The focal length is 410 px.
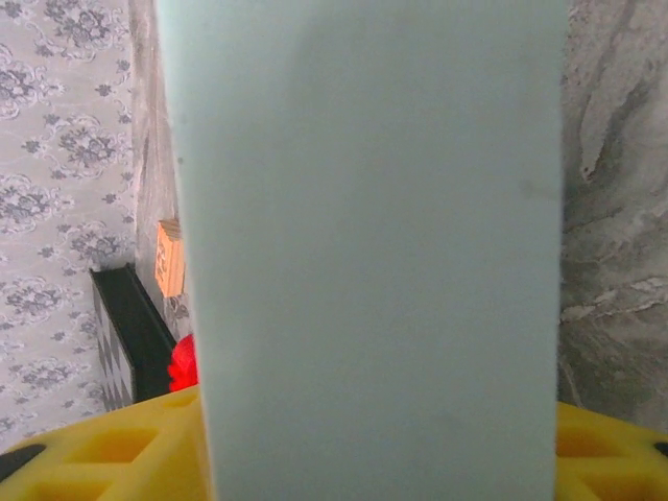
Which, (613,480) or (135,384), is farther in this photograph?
(135,384)

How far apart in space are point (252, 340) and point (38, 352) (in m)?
0.57

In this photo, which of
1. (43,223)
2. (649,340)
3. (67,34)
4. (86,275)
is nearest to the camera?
(649,340)

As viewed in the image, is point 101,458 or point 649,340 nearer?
point 101,458

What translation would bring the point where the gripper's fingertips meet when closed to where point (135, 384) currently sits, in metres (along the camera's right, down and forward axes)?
(-0.185, 0.085, 0.273)

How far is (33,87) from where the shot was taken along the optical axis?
36.8 centimetres

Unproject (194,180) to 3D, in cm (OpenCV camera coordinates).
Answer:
(-1.8, -0.9, 5.2)

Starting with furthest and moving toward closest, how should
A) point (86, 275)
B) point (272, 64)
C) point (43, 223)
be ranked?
point (86, 275) > point (43, 223) > point (272, 64)

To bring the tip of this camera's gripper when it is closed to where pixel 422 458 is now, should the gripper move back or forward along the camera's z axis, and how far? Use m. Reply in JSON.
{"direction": "back", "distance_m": 0.037}

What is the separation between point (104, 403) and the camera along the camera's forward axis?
0.56 metres

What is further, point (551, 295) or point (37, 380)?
point (37, 380)

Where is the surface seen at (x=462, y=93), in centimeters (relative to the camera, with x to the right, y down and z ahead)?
(1.5, -1.9, 5.0)

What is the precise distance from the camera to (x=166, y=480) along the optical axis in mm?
62

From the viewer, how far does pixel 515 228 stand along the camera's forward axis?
0.168 feet

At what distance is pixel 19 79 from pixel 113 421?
418 mm

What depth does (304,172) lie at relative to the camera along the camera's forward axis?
2.04 inches

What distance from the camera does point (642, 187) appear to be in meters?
0.09

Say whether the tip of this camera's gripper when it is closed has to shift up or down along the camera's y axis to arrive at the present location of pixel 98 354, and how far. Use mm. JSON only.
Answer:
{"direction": "down", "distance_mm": 102}

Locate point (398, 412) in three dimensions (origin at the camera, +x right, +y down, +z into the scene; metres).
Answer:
(0.008, 0.022, 0.055)

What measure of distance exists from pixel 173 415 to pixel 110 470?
0.01 metres

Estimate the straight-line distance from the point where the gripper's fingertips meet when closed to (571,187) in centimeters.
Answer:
7.6

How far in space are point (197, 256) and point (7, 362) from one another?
22.39 inches

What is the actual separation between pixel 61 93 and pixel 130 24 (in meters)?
0.10

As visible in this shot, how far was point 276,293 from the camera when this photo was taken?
0.05 meters

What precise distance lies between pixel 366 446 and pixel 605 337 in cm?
7.5

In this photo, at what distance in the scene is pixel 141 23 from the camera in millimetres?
329

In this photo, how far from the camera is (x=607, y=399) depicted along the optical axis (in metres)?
0.10
